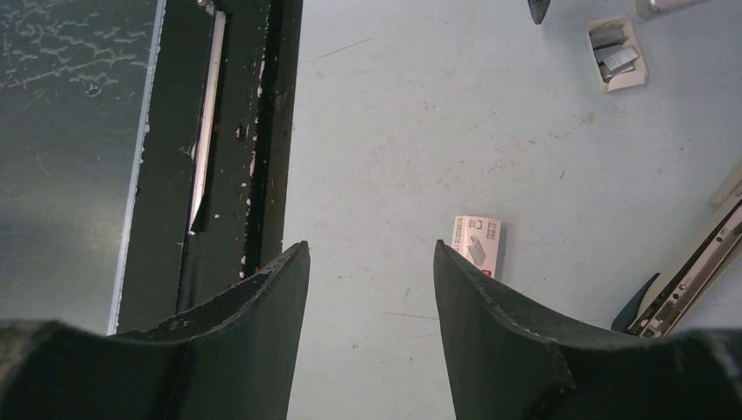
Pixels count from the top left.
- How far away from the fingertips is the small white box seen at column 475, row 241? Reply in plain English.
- The Euclidean distance from the gripper fingertips to the small white box seen at column 475, row 241 is 173 millimetres.
